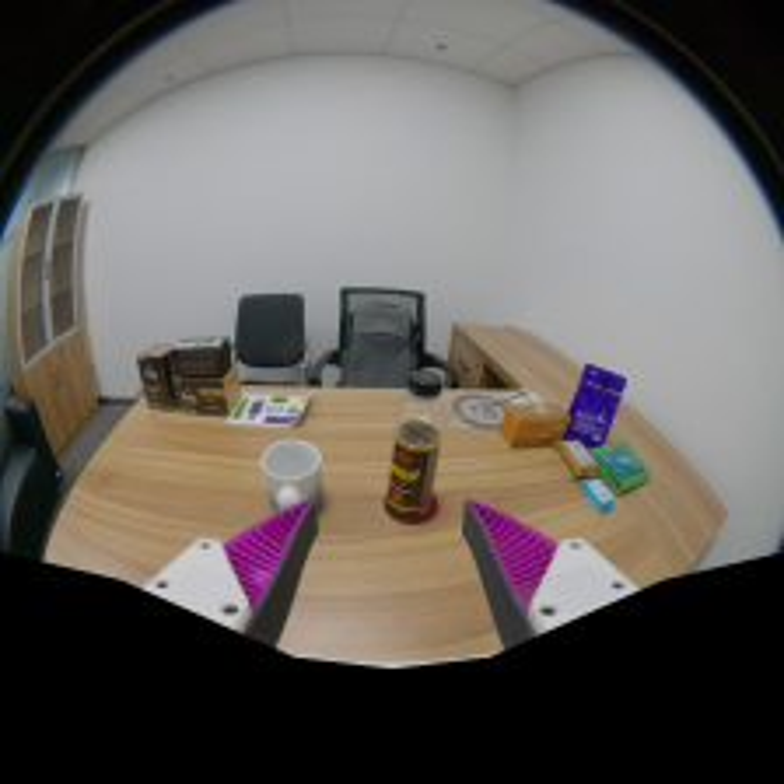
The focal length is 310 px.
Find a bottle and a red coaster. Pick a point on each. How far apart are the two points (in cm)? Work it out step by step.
Bottle: at (421, 414), depth ≈ 36.6 cm
Red coaster: at (432, 509), depth ≈ 46.7 cm
Gap across the image ≈ 16.5 cm
Depth gap = 46.7 - 36.6 = 10.1 cm
Straight-line distance = √(gap across the image² + depth gap²) = √(16.5² + 10.1²) = 19.3 cm
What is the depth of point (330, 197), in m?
1.465
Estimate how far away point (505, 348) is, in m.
1.292
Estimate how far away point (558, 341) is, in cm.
138.4
